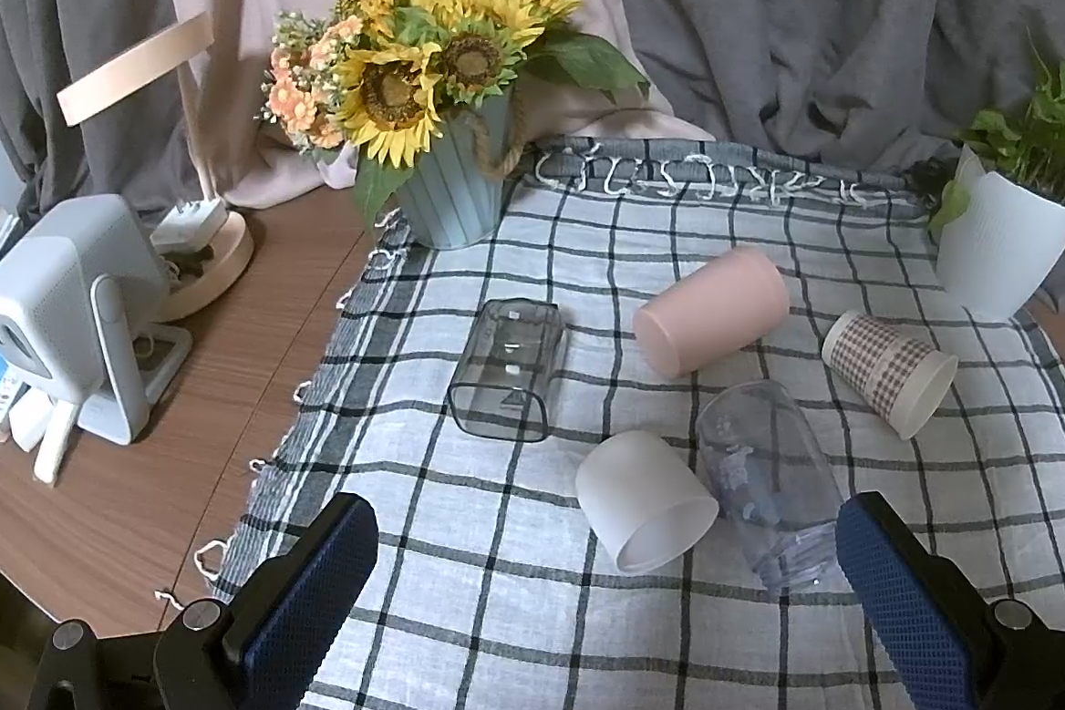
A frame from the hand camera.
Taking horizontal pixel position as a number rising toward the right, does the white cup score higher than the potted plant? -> no
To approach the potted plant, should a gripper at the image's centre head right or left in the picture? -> right
